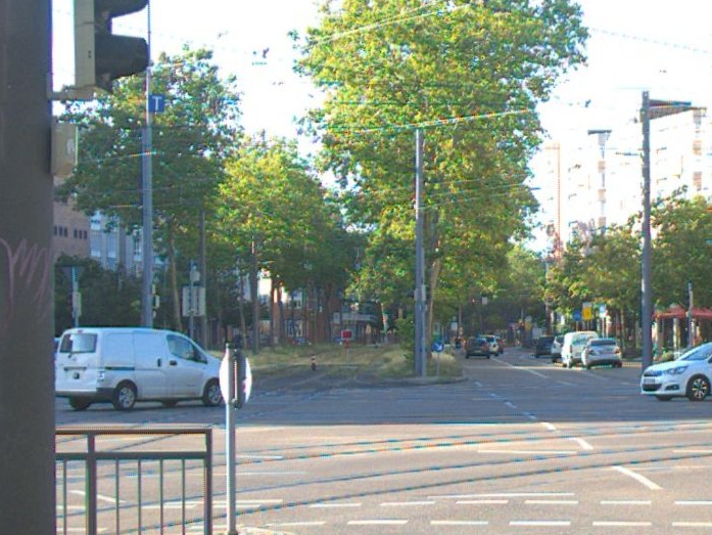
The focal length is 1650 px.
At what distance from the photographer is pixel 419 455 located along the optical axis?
22.2 metres

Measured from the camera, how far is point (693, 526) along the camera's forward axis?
1358 centimetres

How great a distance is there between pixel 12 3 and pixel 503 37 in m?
62.4

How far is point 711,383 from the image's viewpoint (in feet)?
133

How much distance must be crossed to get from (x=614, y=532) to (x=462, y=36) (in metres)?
53.7

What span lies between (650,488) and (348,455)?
21.7 ft

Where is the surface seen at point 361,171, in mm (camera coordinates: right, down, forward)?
(258, -3695, 67527)

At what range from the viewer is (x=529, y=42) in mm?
66019

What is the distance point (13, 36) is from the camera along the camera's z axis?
766cm

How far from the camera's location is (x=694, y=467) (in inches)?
758

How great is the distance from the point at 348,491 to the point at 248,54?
798 cm

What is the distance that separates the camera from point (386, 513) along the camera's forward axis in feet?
49.5

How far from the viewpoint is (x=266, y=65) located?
28.6 metres

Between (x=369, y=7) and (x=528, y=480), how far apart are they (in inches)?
2123

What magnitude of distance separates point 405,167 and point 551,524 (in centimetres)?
5534

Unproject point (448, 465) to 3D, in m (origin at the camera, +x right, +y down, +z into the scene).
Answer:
(1.18, 2.40, 20.92)

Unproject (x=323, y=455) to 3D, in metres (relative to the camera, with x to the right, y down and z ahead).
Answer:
(-0.44, 2.49, 23.14)

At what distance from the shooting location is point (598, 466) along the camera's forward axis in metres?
20.1
